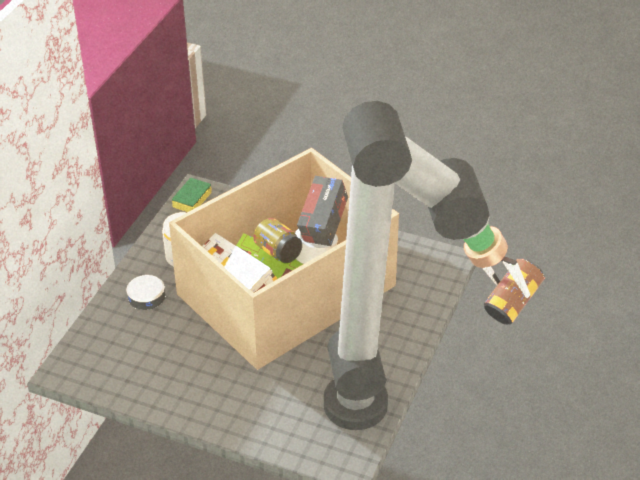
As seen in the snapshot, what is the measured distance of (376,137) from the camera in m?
2.141

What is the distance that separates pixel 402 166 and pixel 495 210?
2.374 metres

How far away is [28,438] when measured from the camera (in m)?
3.397

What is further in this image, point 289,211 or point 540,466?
point 540,466

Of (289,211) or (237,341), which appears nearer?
(237,341)

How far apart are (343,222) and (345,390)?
0.546 m

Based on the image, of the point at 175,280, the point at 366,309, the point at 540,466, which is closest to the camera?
the point at 366,309

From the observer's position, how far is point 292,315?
8.955 feet

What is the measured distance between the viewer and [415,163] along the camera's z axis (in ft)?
7.267

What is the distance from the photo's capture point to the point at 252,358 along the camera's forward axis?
108.05 inches

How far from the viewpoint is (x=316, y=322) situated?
2.804 metres

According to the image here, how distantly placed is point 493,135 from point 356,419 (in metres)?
2.410

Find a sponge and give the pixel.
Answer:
[191,195]

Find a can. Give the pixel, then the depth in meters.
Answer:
(146, 292), 2.878 meters

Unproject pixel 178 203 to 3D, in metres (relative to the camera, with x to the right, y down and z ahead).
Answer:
(-0.345, -0.089, 3.124)

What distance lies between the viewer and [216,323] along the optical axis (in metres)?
2.816

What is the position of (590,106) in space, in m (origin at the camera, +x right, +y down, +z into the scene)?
(1.044, -0.515, 4.948)

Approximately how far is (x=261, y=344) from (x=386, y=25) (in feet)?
9.568

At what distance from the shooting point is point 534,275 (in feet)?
8.182
